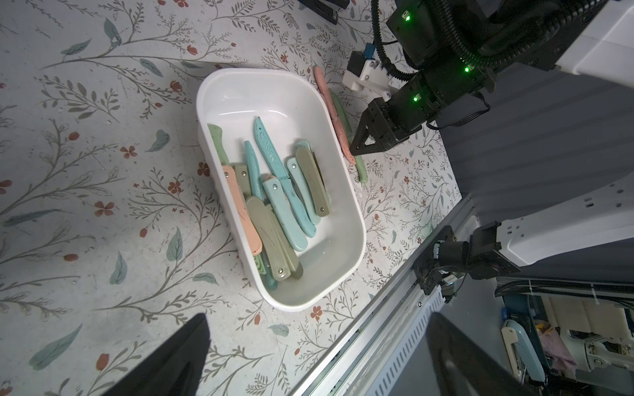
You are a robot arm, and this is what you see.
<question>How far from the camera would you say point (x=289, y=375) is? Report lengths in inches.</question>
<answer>Approx. 10.7 inches</answer>
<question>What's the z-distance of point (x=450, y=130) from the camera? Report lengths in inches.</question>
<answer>Approx. 26.7 inches</answer>
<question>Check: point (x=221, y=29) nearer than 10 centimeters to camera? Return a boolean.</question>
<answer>False</answer>
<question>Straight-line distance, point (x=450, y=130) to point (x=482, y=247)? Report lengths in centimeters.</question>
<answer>Approx. 39.6 centimeters</answer>
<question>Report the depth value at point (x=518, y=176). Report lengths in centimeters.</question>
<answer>Approx. 60.8 centimeters</answer>
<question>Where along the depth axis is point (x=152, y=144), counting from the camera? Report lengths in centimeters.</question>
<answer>Approx. 23.0 centimeters</answer>
